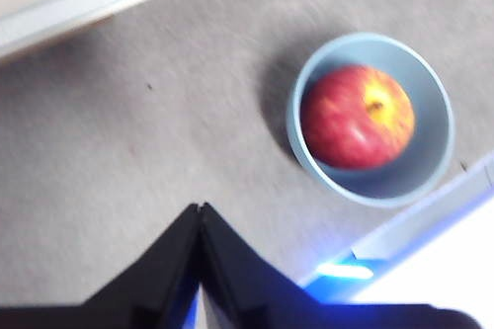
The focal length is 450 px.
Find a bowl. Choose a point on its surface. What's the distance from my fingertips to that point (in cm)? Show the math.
Where the fingertips would meet: pixel (198, 217), depth ≈ 13.3 cm
Bowl: pixel (430, 145), depth ≈ 32.2 cm
Forward = object depth − fingertip depth = 32.2 − 13.3 = 18.9 cm
Right of the fingertips ≈ 16.5 cm
Down from the fingertips ≈ -1.4 cm
Distance = √(forward² + right² + down²) = √(18.9² + 16.5² + (-1.4)²) = 25.1 cm
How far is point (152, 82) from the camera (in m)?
0.33
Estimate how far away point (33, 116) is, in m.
0.31
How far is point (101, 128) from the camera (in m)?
0.32
